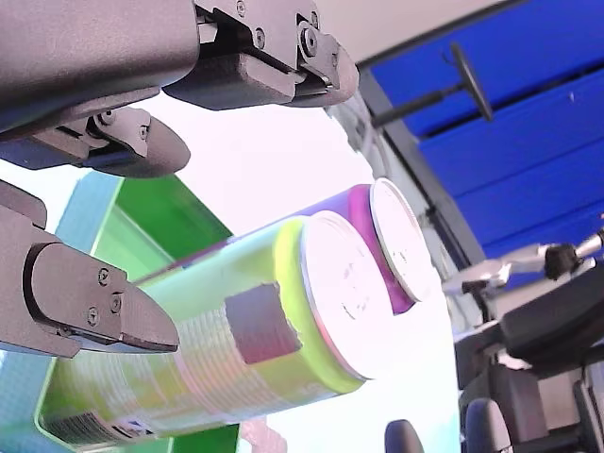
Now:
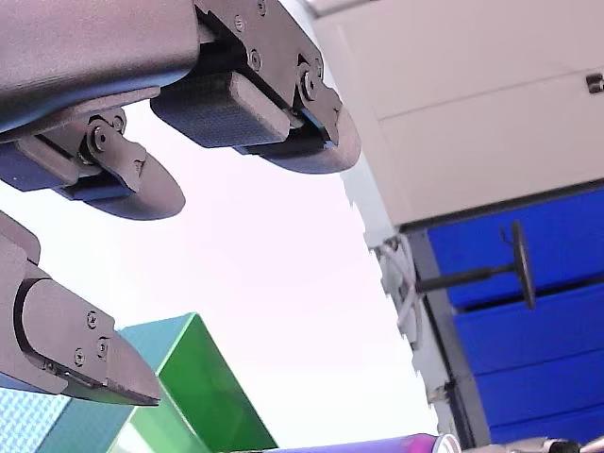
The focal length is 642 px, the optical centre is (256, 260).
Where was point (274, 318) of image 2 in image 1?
[220, 148]
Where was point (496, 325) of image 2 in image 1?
[461, 145]
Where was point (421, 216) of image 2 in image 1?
[360, 56]
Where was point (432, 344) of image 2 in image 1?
[403, 176]
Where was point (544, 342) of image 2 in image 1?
[512, 153]
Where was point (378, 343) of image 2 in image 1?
[331, 160]
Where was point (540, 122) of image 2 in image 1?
out of view
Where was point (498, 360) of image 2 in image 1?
[472, 178]
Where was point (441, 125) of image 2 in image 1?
out of view
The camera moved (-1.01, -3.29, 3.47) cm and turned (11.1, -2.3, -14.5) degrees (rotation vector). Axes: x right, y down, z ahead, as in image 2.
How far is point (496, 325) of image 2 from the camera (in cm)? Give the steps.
Same point in image 1: (461, 145)
Lens distortion: too large to triangulate
Depth ≈ 289.1 cm
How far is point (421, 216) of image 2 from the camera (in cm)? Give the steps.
Same point in image 1: (360, 56)
Lens distortion: too large to triangulate
Depth ≈ 270.9 cm
